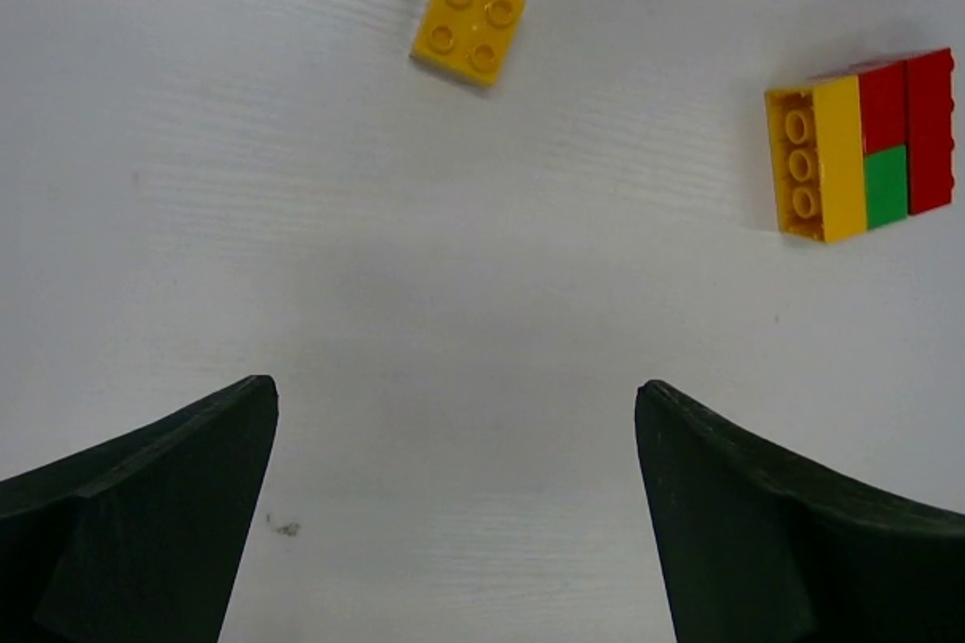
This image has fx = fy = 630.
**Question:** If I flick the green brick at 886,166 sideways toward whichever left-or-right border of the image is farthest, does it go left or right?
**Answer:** left

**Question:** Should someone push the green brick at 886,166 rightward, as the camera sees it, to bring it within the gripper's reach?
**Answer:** no

